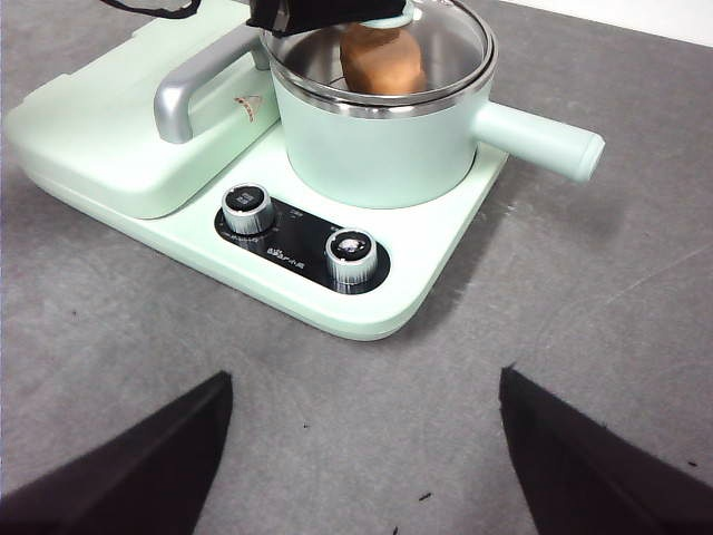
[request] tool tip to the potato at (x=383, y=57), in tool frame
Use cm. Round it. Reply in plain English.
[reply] 1cm to the right, 8cm up and 27cm forward from the fingertips.
